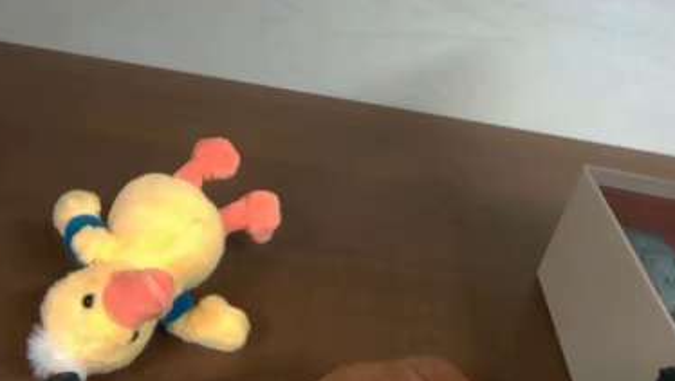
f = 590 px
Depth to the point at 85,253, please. 29.4 cm
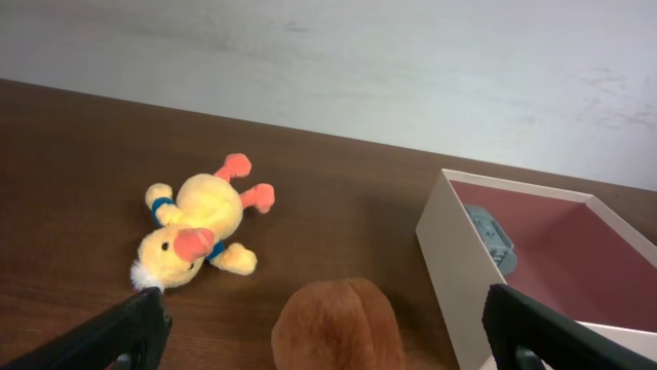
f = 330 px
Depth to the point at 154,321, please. 8.8 cm
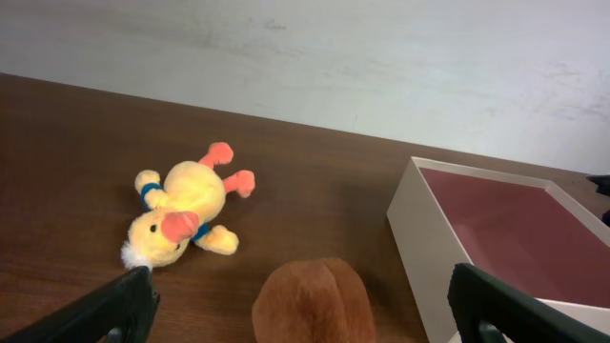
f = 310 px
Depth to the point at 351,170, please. 50.8 cm
